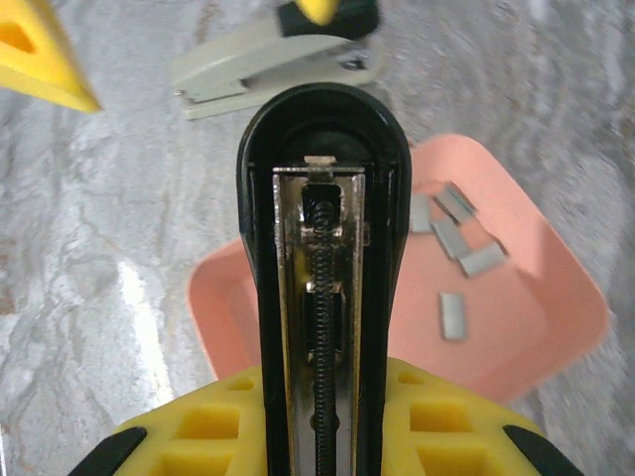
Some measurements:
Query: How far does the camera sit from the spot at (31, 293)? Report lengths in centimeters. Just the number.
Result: 24.9
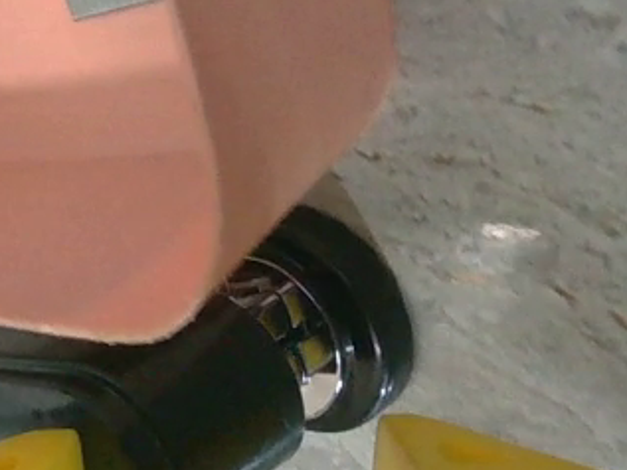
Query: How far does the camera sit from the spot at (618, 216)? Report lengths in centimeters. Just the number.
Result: 9.2
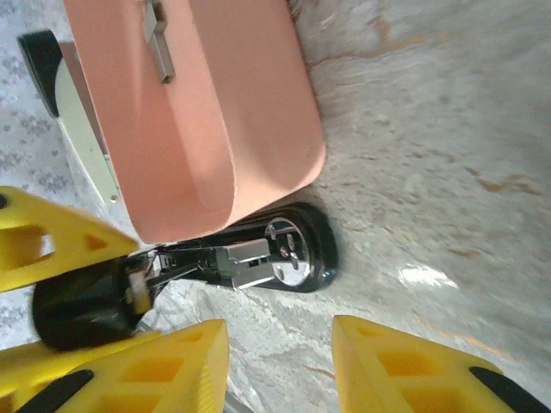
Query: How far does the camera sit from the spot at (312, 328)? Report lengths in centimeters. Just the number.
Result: 15.6
